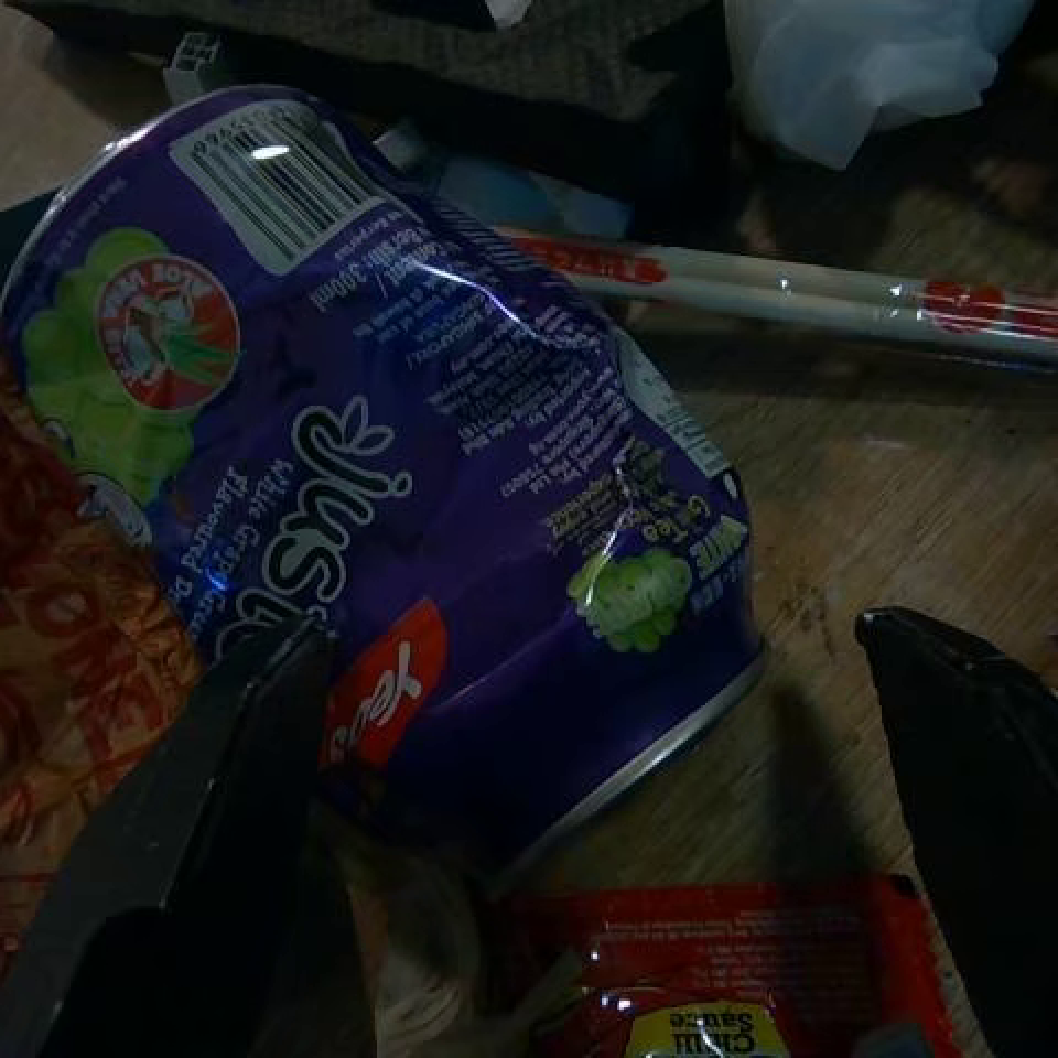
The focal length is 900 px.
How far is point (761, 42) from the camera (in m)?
0.126
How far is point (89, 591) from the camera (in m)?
0.157
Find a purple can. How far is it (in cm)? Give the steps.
Position in the image: (375, 474)
Edges: (118, 142), (651, 771)
Size in the image = √((651 − 118)² + (771 − 142)²) = 824 px
Actual size ≈ 10.5 cm
Distance from the camera = focal length × actual size ÷ size in the image = 900 × 10.5 ÷ 824 = 11.5 cm
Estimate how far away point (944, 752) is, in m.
0.088
